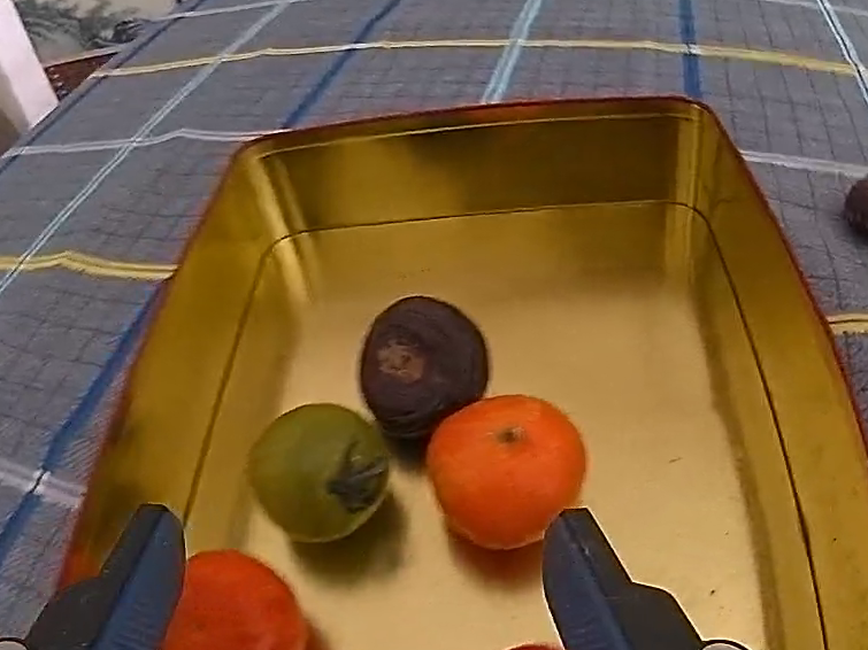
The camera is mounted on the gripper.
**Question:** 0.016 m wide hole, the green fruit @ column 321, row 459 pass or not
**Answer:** no

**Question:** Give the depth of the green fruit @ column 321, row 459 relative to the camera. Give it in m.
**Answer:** 0.173

